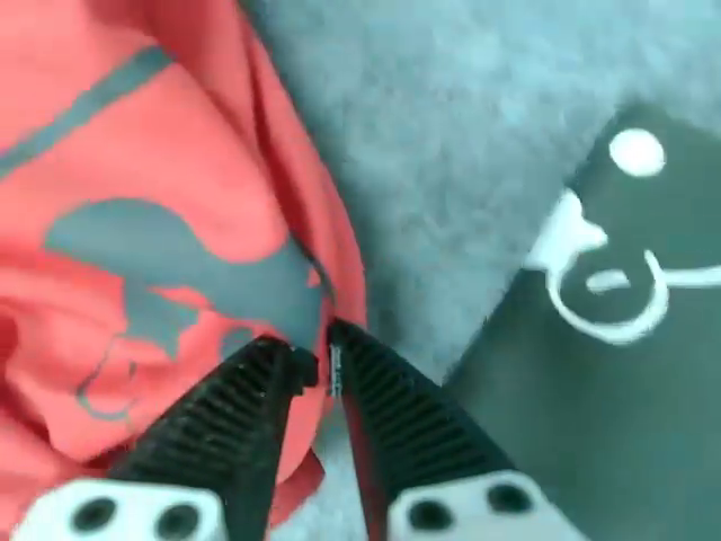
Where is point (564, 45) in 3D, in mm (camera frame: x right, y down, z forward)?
(57, -59, 140)

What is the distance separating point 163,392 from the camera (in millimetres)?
138

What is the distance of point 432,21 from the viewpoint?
5.43 inches

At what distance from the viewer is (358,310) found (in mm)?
146

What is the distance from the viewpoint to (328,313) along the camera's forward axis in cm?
13.2

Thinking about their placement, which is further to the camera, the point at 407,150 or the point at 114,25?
the point at 407,150

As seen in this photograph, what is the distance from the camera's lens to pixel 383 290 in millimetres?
171

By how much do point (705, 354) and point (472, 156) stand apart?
8.1 cm

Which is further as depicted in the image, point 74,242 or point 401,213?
point 401,213

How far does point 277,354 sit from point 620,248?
8.9cm

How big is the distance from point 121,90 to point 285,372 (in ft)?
0.231

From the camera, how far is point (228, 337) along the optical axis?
0.134m

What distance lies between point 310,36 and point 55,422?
127 millimetres

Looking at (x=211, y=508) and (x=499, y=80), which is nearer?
(x=211, y=508)

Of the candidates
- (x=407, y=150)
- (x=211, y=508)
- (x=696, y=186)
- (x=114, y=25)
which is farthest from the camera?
(x=407, y=150)

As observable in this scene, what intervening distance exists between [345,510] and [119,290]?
138mm

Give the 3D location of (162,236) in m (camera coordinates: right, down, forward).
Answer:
(-0.045, -0.007, 0.122)

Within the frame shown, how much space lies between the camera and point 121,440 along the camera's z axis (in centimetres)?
14.2

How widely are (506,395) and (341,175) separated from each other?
0.079 metres

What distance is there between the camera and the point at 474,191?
156mm

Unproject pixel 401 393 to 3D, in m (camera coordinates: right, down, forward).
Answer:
(0.010, 0.026, 0.104)

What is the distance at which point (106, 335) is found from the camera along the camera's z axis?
0.139 m

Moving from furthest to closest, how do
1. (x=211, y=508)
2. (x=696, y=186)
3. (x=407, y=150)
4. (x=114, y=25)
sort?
(x=407, y=150), (x=696, y=186), (x=114, y=25), (x=211, y=508)
